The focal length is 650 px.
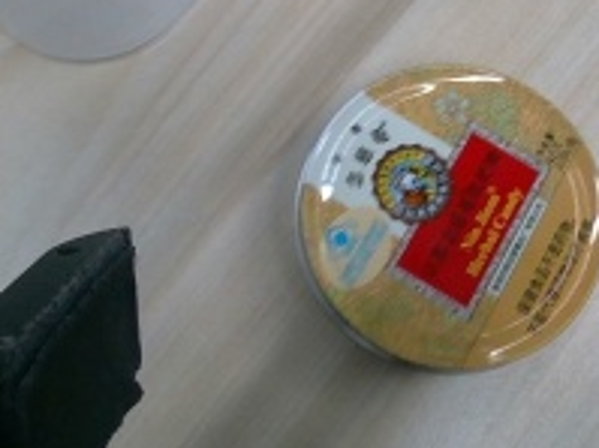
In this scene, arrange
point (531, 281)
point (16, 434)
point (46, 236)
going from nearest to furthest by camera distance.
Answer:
point (16, 434), point (531, 281), point (46, 236)

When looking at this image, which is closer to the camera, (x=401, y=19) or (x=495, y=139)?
(x=495, y=139)

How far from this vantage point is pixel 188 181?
16.7cm

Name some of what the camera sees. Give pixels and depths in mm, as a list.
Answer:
- small round tin (456, 217): 143 mm

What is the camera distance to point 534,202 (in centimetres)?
14.4

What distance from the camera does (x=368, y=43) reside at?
0.175m

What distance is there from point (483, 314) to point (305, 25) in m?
0.090

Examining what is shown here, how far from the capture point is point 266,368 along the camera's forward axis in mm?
159

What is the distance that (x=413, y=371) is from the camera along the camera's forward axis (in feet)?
0.524

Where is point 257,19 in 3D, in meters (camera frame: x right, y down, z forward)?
(-0.011, -0.055, 0.175)

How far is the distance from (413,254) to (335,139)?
1.21 inches

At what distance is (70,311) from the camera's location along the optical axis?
7.7 cm

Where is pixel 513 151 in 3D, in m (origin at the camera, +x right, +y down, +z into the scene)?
(0.049, -0.016, 0.147)

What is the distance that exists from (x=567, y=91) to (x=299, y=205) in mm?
85

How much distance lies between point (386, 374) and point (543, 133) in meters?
0.068

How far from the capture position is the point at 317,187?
0.143 m

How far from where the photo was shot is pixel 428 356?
0.451ft

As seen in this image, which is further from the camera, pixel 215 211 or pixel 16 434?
pixel 215 211
